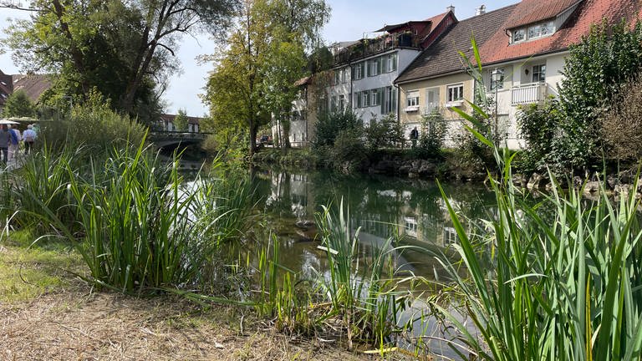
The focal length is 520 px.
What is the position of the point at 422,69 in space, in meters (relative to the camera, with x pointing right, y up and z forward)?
(6.79, 7.40, 34.59)

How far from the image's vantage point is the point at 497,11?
3403cm

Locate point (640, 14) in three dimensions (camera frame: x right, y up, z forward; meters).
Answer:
(13.78, 7.15, 22.31)

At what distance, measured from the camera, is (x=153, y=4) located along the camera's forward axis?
29094 millimetres

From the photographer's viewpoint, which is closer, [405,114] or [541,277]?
[541,277]

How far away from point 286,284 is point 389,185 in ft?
65.4

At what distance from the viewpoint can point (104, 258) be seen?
425 cm

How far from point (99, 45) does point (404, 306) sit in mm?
37114

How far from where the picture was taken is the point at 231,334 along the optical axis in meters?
3.59

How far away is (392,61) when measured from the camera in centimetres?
3788

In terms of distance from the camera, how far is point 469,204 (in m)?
16.1

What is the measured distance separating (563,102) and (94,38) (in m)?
29.9

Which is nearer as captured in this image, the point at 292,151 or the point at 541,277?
the point at 541,277

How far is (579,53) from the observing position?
20.3m

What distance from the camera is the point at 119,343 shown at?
10.3 feet

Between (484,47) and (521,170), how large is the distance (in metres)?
11.8

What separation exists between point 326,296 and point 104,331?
194 centimetres

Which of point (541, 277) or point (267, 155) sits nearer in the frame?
point (541, 277)

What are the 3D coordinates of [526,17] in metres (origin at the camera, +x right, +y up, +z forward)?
(11.03, 8.74, 27.84)

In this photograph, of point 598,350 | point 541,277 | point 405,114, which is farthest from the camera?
point 405,114

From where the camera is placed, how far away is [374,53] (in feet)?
129

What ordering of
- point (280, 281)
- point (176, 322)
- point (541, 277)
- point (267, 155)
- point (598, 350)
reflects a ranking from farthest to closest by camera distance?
point (267, 155)
point (280, 281)
point (176, 322)
point (541, 277)
point (598, 350)

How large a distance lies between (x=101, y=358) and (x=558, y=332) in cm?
237
